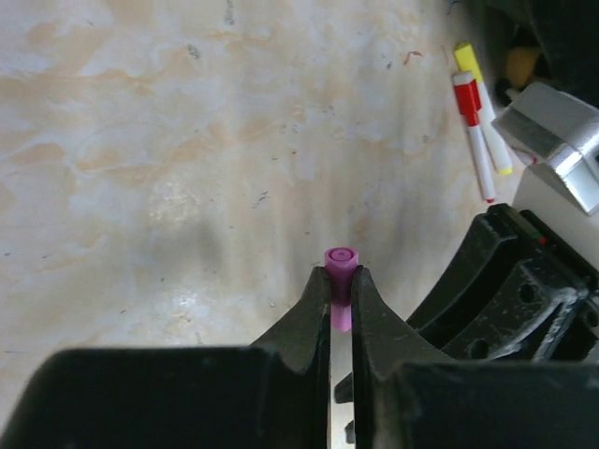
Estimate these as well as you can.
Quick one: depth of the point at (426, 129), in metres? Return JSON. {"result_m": 0.272}
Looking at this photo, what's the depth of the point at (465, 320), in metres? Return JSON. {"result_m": 0.184}
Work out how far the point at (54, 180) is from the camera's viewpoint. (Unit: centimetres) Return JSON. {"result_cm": 14.5}
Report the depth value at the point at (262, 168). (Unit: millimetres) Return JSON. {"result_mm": 194}
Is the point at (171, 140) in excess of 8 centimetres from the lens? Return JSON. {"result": true}
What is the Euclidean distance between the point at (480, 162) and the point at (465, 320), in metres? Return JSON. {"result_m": 0.173}
